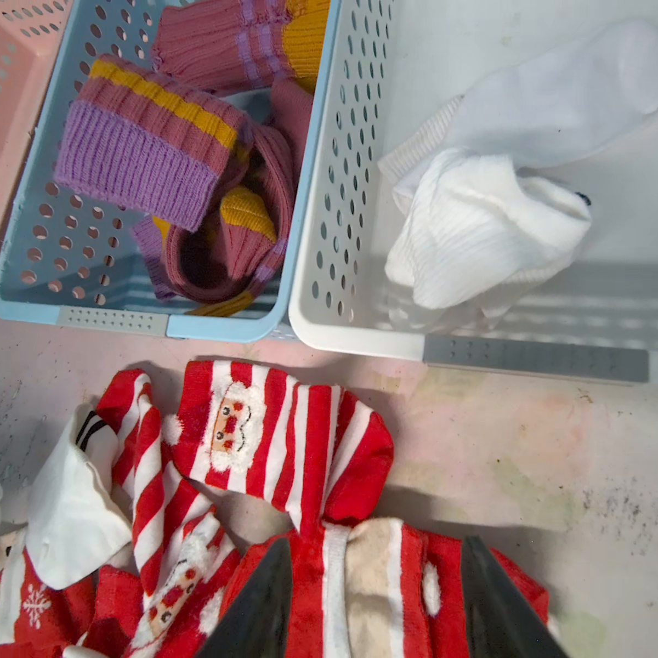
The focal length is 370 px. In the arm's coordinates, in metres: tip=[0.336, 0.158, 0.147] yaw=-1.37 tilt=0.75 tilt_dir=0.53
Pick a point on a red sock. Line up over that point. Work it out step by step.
Red sock: at (330, 598)
Going straight down, the gripper lands at: (433, 486)
Offset right in the picture: about -0.052 m
Offset up in the picture: about -0.052 m
Picture right, in the arm's axes = (cos(yaw), sin(yaw)) = (cos(-1.37), sin(-1.37)) = (0.199, -0.980)
Picture up, in the arm's axes = (-sin(yaw), cos(yaw)) = (0.980, 0.199)
Move = offset right * picture right + offset up * picture up = -0.052 * (0.199, -0.980) + (-0.052) * (0.980, 0.199) = (-0.061, 0.041) m
New position = tip + move = (0.336, 0.158) + (-0.061, 0.041) = (0.275, 0.199) m
Distance to move = sqrt((-0.061)^2 + 0.041^2) = 0.073 m
Lined up before moving (within 0.02 m)? 0.073 >= 0.02, so no
